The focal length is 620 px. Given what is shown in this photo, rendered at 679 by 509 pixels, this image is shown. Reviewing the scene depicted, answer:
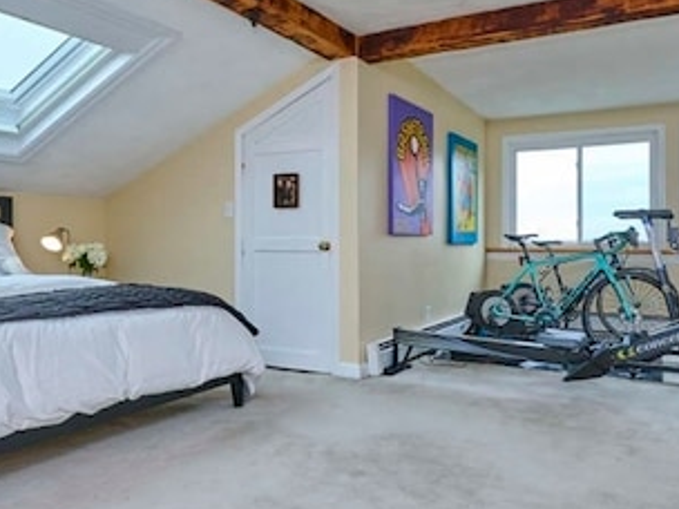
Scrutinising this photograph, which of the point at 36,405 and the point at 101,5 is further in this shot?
the point at 101,5

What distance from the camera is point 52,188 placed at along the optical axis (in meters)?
5.26

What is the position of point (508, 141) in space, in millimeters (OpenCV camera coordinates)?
(1880, -1251, 6702)

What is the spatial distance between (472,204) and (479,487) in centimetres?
419

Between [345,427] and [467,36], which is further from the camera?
[467,36]

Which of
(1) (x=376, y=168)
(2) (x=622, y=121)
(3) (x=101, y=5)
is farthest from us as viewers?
(2) (x=622, y=121)

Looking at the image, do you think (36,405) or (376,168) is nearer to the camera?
(36,405)

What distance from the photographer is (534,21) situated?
12.4ft

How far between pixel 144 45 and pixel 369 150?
65.6 inches

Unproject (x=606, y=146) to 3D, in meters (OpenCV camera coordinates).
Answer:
(2.78, -1.13, 6.22)

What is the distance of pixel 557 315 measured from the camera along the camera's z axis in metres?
4.69

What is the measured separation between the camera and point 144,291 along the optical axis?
3.47 meters

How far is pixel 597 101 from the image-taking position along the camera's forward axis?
5.78 m

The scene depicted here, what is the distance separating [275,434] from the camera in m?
3.20

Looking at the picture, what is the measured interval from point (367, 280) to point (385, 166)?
2.96 feet

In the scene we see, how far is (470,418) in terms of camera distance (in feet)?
11.2

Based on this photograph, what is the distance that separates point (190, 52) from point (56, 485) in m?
2.72

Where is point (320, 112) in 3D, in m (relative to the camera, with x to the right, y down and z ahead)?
(-0.13, -1.07, 4.64)

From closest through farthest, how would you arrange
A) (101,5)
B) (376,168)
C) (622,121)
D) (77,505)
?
(77,505) < (101,5) < (376,168) < (622,121)

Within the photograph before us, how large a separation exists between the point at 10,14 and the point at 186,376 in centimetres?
218

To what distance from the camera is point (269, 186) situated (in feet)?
16.1

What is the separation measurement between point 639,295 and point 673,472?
258 centimetres

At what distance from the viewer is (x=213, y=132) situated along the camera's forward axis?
16.9ft
